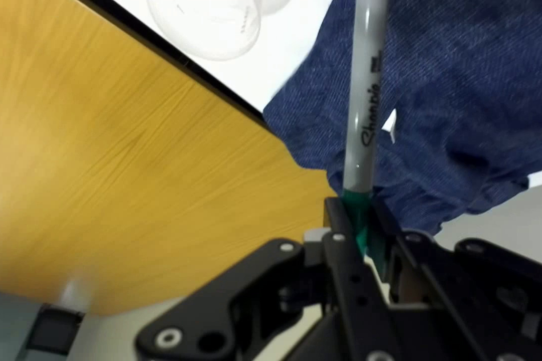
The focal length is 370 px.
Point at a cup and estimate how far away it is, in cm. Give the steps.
Pixel: (208, 29)
Edges: (161, 30), (259, 30)
Size in the image = 259 - 161 = 98 px
Actual size ≈ 8.2 cm
Depth = focal length · actual size / size in the image = 370 · 8.2 / 98 = 31.0 cm
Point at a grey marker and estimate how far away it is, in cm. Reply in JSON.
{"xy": [363, 101], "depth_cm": 14.6}
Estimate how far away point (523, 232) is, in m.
0.663
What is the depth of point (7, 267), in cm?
154.8
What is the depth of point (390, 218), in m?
0.147
